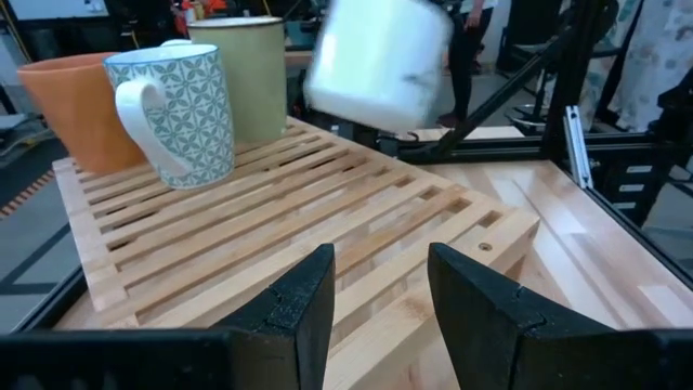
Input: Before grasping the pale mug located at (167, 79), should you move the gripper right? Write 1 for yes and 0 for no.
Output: 0
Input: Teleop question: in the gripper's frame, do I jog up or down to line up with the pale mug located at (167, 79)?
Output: up
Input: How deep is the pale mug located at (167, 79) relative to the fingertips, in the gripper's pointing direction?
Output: 0.159 m
